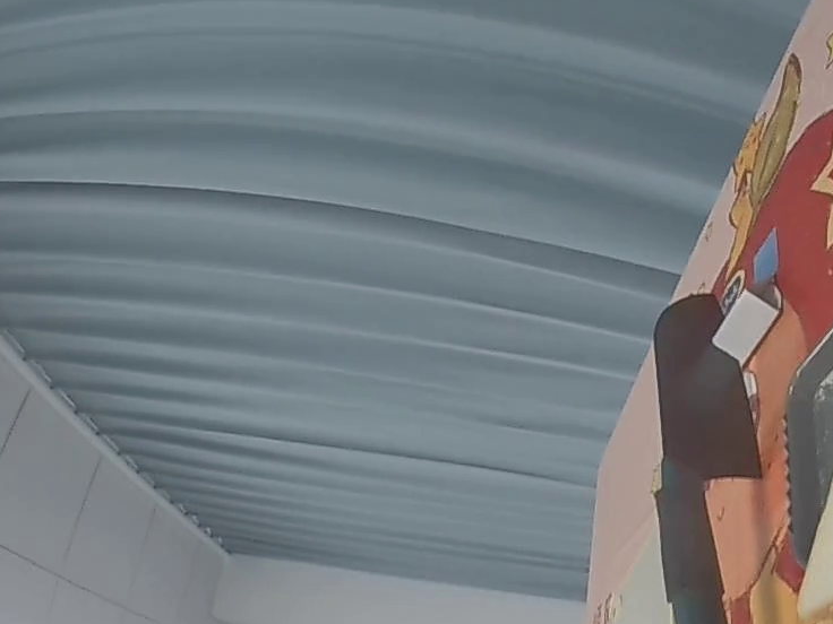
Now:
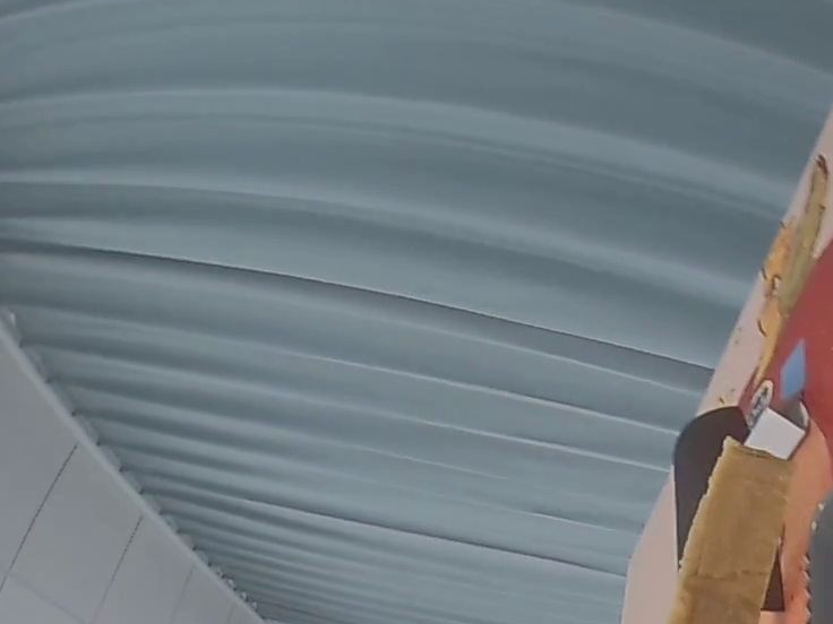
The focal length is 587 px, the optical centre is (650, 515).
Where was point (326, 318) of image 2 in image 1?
[284, 235]
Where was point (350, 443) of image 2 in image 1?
[312, 364]
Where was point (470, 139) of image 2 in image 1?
[430, 45]
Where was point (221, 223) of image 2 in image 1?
[172, 144]
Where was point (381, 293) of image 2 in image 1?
[341, 207]
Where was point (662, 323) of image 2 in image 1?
[628, 229]
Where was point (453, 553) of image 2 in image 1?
[420, 472]
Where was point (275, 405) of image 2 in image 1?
[234, 330]
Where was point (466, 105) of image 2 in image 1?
[427, 11]
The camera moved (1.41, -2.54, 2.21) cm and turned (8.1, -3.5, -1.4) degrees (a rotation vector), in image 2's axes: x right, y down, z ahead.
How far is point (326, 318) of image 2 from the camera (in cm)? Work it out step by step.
Same point in image 1: (284, 235)
Lens distortion: too large to triangulate
Depth ≈ 123.3 cm
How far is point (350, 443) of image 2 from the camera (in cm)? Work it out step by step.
Same point in image 1: (312, 364)
Lens distortion: too large to triangulate
Depth ≈ 170.0 cm
